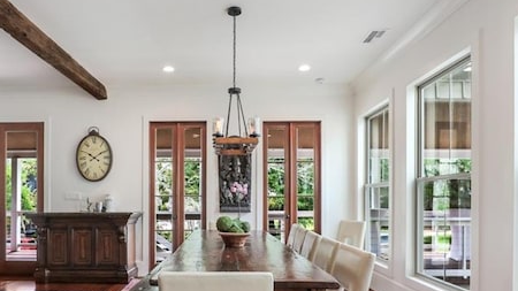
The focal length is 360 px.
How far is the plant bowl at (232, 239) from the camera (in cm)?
283.6
